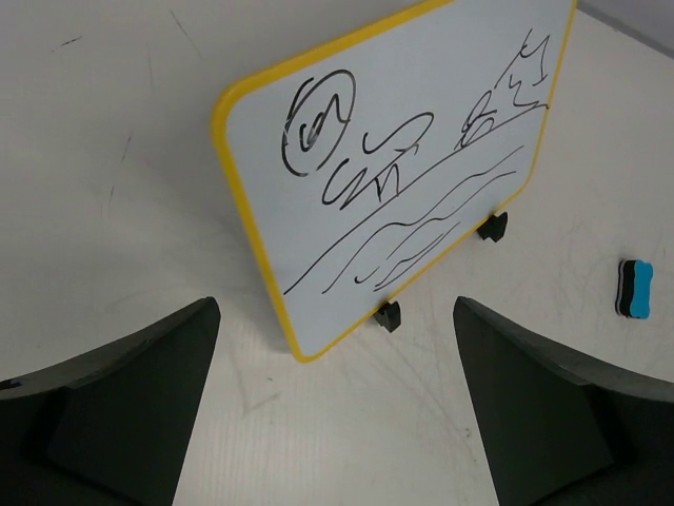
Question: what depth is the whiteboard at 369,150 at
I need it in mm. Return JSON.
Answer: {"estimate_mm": 235}

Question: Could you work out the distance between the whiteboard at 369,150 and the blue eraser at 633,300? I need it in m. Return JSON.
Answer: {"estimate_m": 0.446}

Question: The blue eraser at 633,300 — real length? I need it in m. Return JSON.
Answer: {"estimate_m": 0.070}

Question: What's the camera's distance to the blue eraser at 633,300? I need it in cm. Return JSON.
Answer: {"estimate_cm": 49.9}

